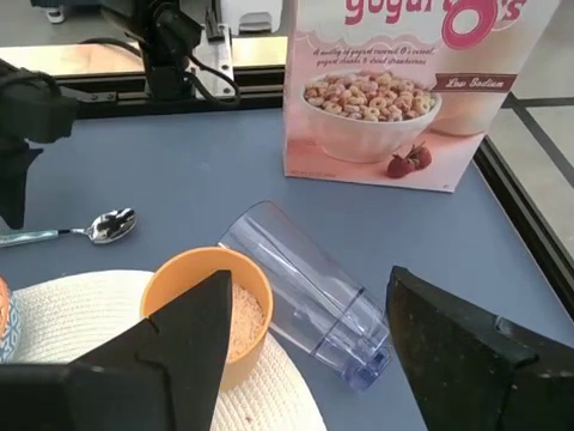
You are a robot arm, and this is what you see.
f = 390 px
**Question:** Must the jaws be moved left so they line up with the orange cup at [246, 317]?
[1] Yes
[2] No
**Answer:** 1

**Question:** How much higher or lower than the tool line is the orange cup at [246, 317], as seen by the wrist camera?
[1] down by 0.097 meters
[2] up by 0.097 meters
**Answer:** 1

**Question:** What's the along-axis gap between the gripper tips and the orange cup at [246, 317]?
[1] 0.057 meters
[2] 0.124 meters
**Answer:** 2

